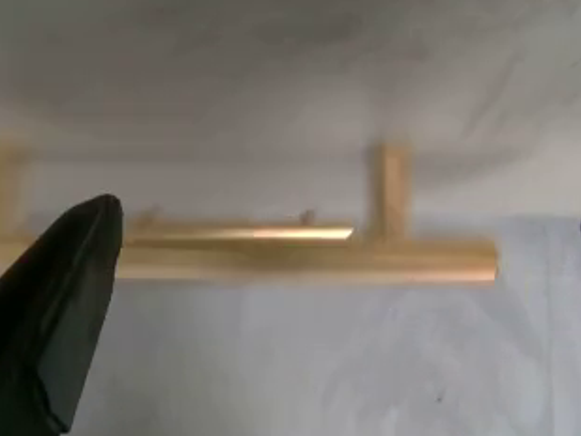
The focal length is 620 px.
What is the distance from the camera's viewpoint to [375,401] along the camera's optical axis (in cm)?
53.6

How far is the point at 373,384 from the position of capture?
53.7 cm

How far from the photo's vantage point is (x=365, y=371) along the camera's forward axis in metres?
0.54

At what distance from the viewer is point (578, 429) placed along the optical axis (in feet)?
1.77

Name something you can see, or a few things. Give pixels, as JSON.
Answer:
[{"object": "gold drawer handle", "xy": [173, 254]}]

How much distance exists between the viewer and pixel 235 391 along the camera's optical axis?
531 mm

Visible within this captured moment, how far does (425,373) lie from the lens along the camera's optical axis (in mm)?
538

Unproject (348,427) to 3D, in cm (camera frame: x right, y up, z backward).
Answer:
(5.1, -18.4, -53.4)

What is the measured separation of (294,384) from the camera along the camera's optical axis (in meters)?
0.53

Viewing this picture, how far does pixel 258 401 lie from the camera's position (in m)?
0.53

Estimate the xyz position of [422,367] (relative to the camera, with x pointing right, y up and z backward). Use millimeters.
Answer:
(117, -132, -538)
